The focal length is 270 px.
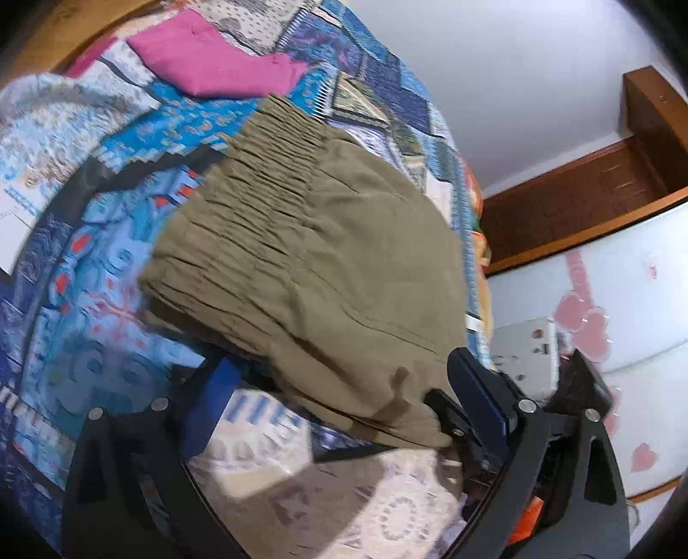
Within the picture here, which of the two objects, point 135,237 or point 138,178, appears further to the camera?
point 138,178

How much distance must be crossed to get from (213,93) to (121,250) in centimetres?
24.3

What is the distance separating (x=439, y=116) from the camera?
22.66 inches

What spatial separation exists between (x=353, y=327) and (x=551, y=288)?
149.6cm

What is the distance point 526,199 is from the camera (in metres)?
1.869

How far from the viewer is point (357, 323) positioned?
13.1 centimetres

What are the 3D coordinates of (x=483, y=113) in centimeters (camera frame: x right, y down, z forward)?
(97.9, -115.9, 141.9)

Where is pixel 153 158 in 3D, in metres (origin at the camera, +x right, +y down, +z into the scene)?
(-0.147, -0.091, 0.147)

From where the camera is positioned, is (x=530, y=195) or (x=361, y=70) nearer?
(x=361, y=70)

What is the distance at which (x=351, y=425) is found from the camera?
0.117 m

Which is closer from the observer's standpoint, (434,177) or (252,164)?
(252,164)

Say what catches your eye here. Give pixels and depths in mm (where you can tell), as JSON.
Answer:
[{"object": "elastic waistband", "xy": [254, 189], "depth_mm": 115}, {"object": "pink garment", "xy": [214, 64]}]

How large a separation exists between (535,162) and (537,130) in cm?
40.7

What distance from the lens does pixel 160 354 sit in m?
0.088

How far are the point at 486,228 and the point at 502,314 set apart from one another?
1.124 meters

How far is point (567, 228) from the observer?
1531 mm

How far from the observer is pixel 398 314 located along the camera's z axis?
0.509 feet

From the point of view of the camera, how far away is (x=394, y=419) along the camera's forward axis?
129 millimetres
